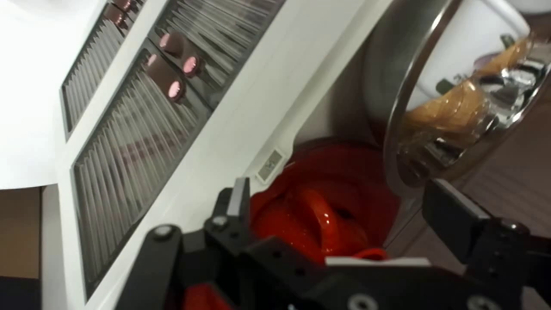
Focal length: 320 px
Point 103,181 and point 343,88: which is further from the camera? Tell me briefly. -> point 103,181
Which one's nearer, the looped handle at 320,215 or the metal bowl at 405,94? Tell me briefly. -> The metal bowl, by the look of it.
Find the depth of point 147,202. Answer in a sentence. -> That's 10.3 inches.
